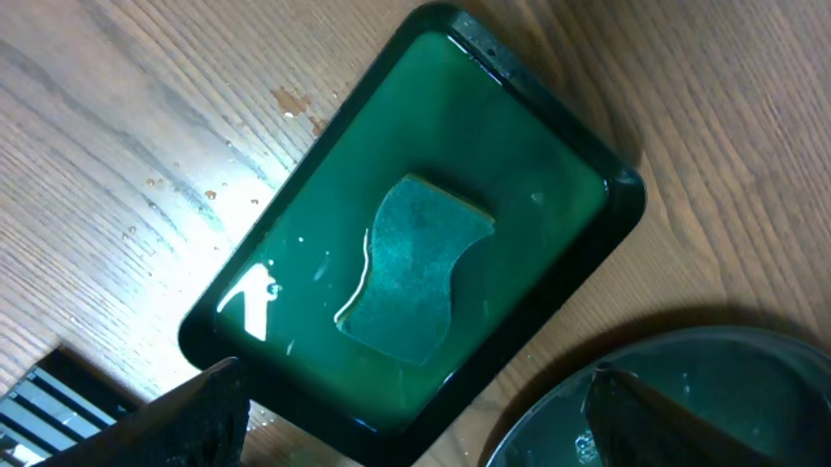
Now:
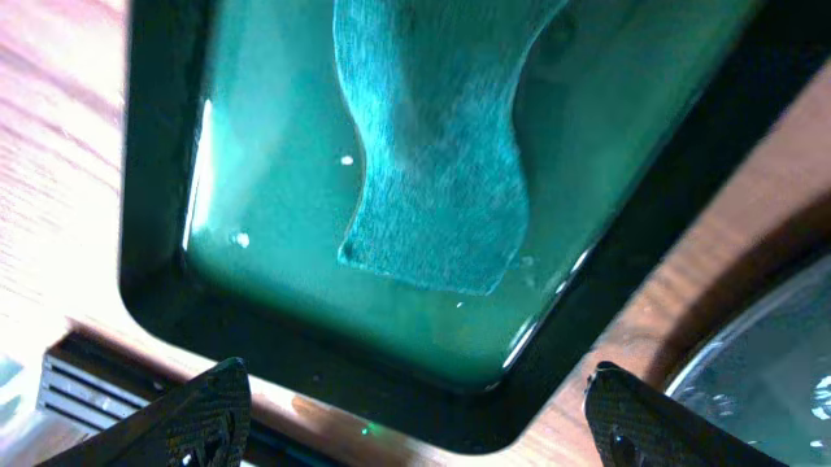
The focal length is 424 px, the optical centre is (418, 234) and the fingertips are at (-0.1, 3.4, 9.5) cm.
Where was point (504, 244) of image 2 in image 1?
[435, 338]
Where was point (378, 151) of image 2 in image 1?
[381, 275]
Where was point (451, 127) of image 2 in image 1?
[426, 274]
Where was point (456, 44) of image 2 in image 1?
[440, 239]
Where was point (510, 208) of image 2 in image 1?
[443, 318]
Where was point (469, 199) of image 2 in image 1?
[424, 310]
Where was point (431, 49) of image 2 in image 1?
[428, 238]
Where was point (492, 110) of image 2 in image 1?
[445, 270]
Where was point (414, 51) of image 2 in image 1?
[420, 236]
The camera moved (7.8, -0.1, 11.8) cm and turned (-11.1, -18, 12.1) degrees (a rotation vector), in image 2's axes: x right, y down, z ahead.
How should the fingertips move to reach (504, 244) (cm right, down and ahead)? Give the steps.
In image 1: (435, 338)
Lens distortion: small
Without the rotation = (435, 338) rotated by (11.1, 18, -12.1) degrees = (586, 237)
Parallax in x = 586 - 504 = 82 px
Pixels from centre = 586 - 418 = 168 px
Depth = (focal length · move right - pixels from centre · move ahead) / parallax = (424 · 7.8 - 168 · 11.8) / 82 = (3307.2 - 1982.4) / 82 = 1324.8 / 82 = 16.2 cm
Right of the camera = (x - centre x) · depth / focal length = (504 - 418) · 16.2 / 424 = 3.3 cm
Down from the camera = (y - centre y) · depth / focal length = (244 - 234) · 16.2 / 424 = 0.4 cm
Offset = (right, down, depth) - fingertips = (3.3, 0.4, 16.2) - (-0.1, 3.4, 9.5) = (3.4, -3.0, 6.7) cm
Would closing now pinch that exact spot? no
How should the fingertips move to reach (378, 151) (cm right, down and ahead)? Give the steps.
In image 1: (381, 275)
Lens distortion: small
Without the rotation = (381, 275) rotated by (11.1, 18, -12.1) degrees = (516, 185)
Parallax in x = 516 - 378 = 138 px
Pixels from centre = 516 - 418 = 98 px
Depth = (focal length · move right - pixels from centre · move ahead) / parallax = (424 · 7.8 - 98 · 11.8) / 138 = (3307.2 - 1156.4) / 138 = 2150.8 / 138 = 15.6 cm
Right of the camera = (x - centre x) · depth / focal length = (378 - 418) · 15.6 / 424 = -1.5 cm
Down from the camera = (y - centre y) · depth / focal length = (151 - 234) · 15.6 / 424 = -3.1 cm
Offset = (right, down, depth) - fingertips = (-1.5, -3.1, 15.6) - (-0.1, 3.4, 9.5) = (-1.4, -6.5, 6.1) cm
Would closing now pinch that exact spot? no
